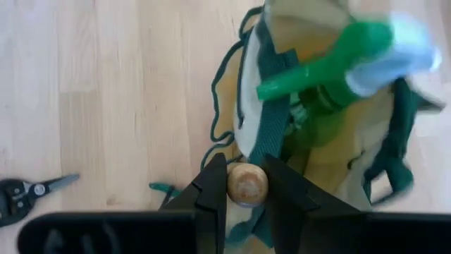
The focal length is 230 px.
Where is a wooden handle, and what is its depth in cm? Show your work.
Position in the image: (246, 179)
Opposite edges: (247, 164), (247, 207)
Apparent size = 207 - 164 = 43 px
Real size ~ 1.6 cm
Depth = focal length * real size / apparent size = 230 * 1.6 / 43 = 8.6 cm
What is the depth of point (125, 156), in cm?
25.1
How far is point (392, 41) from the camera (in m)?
0.09
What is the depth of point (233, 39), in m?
0.28
